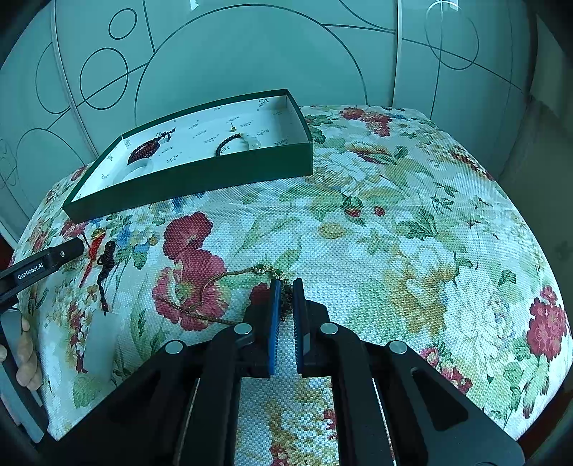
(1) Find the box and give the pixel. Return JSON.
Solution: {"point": [186, 183]}
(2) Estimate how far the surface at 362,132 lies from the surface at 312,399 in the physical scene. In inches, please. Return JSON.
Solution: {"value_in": 11.6}
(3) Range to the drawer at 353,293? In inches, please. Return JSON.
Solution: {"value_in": null}
